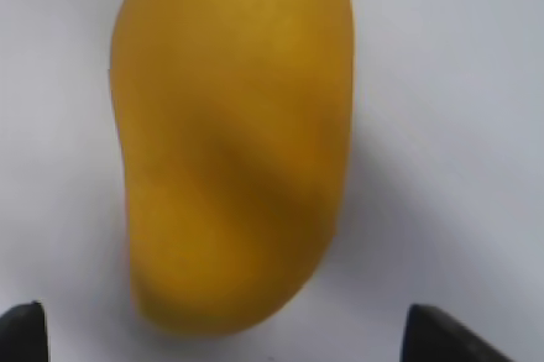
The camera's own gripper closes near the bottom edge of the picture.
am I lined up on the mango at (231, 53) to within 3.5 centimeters no
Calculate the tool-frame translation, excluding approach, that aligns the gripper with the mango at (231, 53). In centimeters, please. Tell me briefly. Go 0.3 centimeters to the right and 5.1 centimeters up.
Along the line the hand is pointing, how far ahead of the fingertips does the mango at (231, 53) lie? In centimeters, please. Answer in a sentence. Along the tool axis, the mango at (231, 53) sits beyond the tool tip by 3.9 centimeters.
